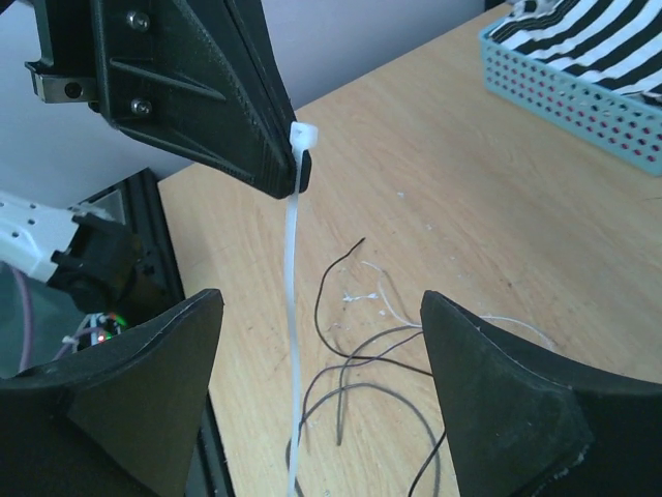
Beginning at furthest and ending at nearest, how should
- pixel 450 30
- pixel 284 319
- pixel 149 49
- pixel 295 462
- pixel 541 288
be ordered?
pixel 450 30 → pixel 284 319 → pixel 541 288 → pixel 295 462 → pixel 149 49

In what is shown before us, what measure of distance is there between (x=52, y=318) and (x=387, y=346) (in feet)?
1.53

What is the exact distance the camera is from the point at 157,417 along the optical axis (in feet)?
0.30

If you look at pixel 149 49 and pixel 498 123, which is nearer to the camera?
pixel 149 49

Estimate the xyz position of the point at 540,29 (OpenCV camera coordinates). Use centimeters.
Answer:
(28.1, -30.0, 54.5)

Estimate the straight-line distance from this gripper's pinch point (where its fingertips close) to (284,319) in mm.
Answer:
331

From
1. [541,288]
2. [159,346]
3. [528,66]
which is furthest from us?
[528,66]

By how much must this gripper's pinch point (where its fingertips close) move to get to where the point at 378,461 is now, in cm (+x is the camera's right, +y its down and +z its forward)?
(4.5, 16.9, 21.0)

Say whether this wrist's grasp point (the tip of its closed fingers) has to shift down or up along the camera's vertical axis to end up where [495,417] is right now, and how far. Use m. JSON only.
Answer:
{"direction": "down", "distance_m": 0.017}

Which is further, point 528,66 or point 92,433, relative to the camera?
point 528,66

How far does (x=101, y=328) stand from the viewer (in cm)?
49.5

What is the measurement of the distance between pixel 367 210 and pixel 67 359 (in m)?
0.47

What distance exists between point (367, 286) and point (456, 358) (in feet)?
1.17

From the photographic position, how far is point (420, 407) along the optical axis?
1.234 ft

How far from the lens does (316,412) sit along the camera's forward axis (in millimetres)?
399

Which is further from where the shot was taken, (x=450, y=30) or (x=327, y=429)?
(x=450, y=30)

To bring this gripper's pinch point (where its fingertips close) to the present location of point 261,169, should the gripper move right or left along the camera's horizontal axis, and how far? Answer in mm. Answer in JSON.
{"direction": "left", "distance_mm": 18}

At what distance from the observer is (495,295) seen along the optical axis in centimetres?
41.9

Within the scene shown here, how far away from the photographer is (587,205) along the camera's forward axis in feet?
1.48

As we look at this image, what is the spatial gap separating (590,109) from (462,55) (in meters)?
0.28

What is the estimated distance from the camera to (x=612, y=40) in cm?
50.4

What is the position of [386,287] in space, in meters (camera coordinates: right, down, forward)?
(0.060, 0.041, 0.459)

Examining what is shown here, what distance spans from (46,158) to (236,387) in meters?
0.51

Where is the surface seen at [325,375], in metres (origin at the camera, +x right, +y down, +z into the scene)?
(-0.008, 0.128, 0.418)

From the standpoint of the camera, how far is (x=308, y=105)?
2.330 ft

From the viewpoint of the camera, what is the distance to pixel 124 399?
0.08m

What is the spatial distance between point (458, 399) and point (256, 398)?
355 millimetres
